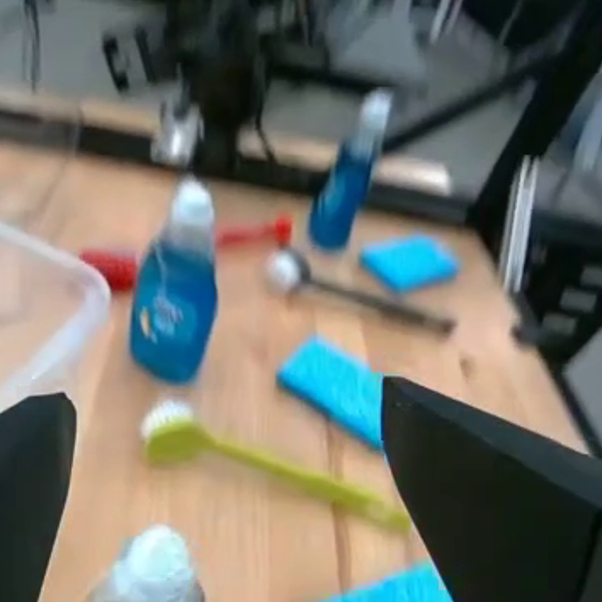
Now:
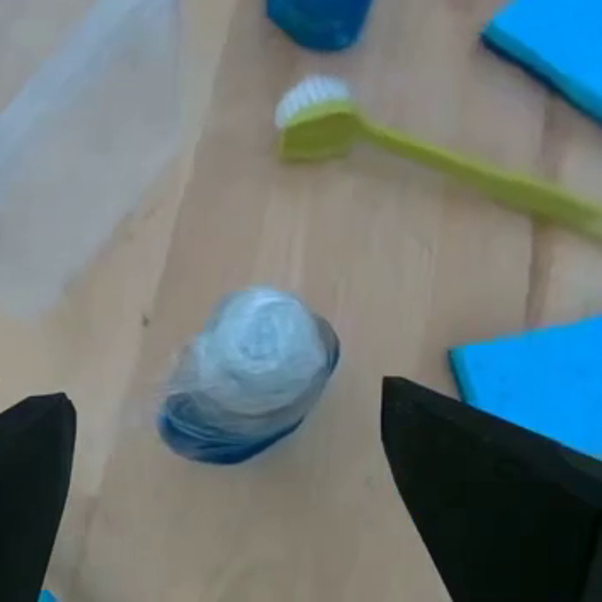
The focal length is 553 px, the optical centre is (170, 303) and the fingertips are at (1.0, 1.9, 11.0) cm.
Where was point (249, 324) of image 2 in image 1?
[150, 550]
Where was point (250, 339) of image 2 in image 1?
[151, 560]
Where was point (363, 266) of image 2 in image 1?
[215, 546]
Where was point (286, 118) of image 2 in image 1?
[149, 431]
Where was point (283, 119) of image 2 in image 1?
[147, 432]
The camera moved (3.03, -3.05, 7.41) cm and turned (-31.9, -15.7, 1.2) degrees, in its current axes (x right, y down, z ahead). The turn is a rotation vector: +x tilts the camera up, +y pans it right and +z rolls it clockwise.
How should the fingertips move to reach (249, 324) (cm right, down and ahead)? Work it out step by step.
Same point in image 1: (150, 550)
Lens distortion: small
With the camera's turn undone = (150, 550) rotated by (31.9, 15.7, -1.2) degrees = (305, 226)
Disparity in y = 226 − 324 = -98 px
Pixels from centre = 226 − 303 = -77 px
Depth = (focal length × move down − pixels from centre × move ahead) / disparity = (553 × (-3.05) − (-77) × 7.41) / (-98) = (-1686.65 − (-570.57)) / (-98) = -1116.08 / (-98) = 11.4 cm
Right of the camera = (x − centre x) × depth / focal length = (249 − 170) × 11.4 / 553 = 1.6 cm
Down from the camera = (y − centre y) × depth / focal length = (324 − 303) × 11.4 / 553 = 0.4 cm
Offset = (right, down, depth) − fingertips = (1.6, 0.4, 11.4) − (1.0, 1.9, 11.0) = (0.6, -1.5, 0.4) cm
Between the fingers? maybe
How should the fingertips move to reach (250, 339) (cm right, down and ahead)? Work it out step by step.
Same point in image 1: (151, 560)
Lens distortion: small
With the camera's turn undone = (151, 560) rotated by (31.9, 15.7, -1.2) degrees = (306, 235)
Disparity in y = 235 − 339 = -104 px
Pixels from centre = 235 − 303 = -68 px
Depth = (focal length × move down − pixels from centre × move ahead) / disparity = (553 × (-3.05) − (-68) × 7.41) / (-104) = (-1686.65 − (-503.88)) / (-104) = -1182.77 / (-104) = 11.4 cm
Right of the camera = (x − centre x) × depth / focal length = (250 − 170) × 11.4 / 553 = 1.6 cm
Down from the camera = (y − centre y) × depth / focal length = (339 − 303) × 11.4 / 553 = 0.7 cm
Offset = (right, down, depth) − fingertips = (1.6, 0.7, 11.4) − (1.0, 1.9, 11.0) = (0.6, -1.2, 0.4) cm
Between the fingers? maybe
